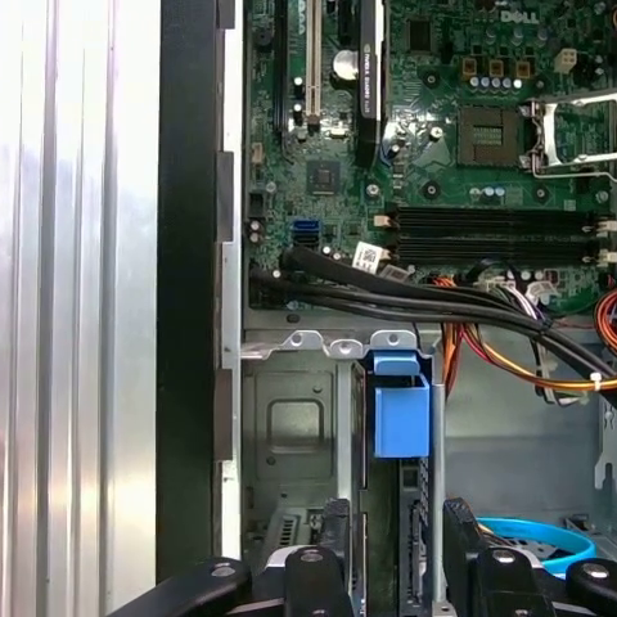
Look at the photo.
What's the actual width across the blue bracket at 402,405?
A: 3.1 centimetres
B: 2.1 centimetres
B: 2.1 centimetres

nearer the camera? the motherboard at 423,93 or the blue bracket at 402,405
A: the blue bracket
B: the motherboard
A: the blue bracket

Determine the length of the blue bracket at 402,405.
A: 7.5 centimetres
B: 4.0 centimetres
B: 4.0 centimetres

